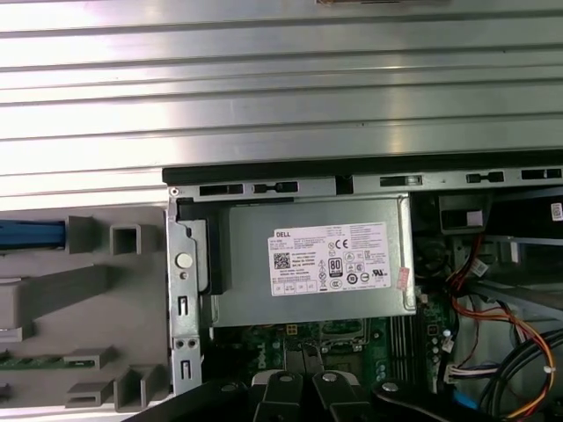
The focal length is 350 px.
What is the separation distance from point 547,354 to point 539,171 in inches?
6.42

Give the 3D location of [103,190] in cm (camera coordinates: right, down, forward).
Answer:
(-19.5, -2.7, 37.8)

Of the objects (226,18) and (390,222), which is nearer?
(390,222)

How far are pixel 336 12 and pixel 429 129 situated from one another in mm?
168

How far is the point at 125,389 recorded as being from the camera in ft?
1.099

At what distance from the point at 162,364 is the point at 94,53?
0.348m

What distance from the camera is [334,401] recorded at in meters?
0.096

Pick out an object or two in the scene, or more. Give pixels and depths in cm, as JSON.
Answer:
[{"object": "white label", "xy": [318, 258], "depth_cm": 22.2}]

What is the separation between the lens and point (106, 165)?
1.240 ft

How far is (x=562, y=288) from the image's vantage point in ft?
1.023

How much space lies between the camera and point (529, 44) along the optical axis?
15.41 inches

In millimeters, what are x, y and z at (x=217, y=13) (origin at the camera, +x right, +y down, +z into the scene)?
(-71, -225, 385)

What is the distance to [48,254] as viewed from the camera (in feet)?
1.201

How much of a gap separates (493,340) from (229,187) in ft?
1.054

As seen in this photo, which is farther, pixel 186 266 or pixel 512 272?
pixel 512 272

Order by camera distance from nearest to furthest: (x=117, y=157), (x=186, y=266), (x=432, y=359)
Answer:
(x=186, y=266), (x=432, y=359), (x=117, y=157)

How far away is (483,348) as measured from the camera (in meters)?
0.354

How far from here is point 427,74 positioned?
1.275 ft
